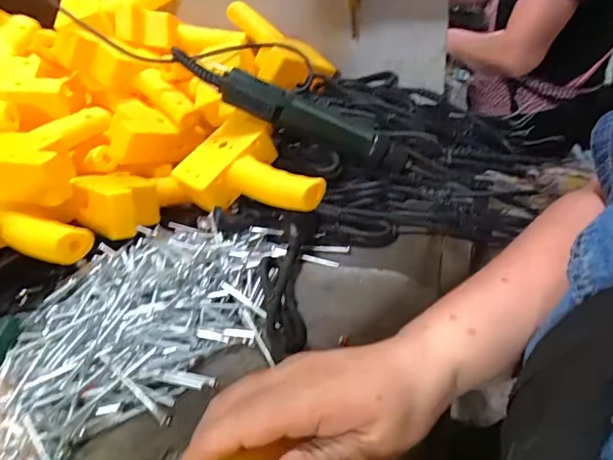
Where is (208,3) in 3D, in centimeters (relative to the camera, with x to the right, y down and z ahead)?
(-14.6, -33.6, 67.6)

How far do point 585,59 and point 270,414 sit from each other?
1.203 metres

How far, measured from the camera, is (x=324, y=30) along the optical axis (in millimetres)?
710

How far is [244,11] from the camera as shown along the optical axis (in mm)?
638

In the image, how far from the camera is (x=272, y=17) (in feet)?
2.277

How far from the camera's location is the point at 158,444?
273 millimetres

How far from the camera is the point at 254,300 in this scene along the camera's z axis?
1.212ft

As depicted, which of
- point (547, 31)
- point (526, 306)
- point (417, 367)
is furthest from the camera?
point (547, 31)

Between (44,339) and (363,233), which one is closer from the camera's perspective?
(44,339)

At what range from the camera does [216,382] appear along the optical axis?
31.0 centimetres

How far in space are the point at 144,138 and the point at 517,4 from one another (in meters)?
0.868

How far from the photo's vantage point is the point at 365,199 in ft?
1.524

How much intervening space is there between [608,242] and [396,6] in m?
0.560

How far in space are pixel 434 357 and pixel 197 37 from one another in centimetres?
58.2

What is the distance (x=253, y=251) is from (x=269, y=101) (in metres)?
0.161

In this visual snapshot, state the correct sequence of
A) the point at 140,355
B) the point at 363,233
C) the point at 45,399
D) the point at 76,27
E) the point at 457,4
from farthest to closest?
the point at 457,4 > the point at 76,27 > the point at 363,233 > the point at 140,355 > the point at 45,399

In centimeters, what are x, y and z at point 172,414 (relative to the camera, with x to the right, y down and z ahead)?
(-8.6, 11.7, 29.1)

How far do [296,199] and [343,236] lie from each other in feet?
0.205

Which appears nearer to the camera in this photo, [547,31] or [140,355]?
[140,355]

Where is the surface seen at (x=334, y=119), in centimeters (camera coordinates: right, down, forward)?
(3.1, -12.2, 50.0)

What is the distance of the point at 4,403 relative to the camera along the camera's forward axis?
30.5 centimetres

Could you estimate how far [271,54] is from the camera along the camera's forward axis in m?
0.558

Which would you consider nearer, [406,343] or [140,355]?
[406,343]
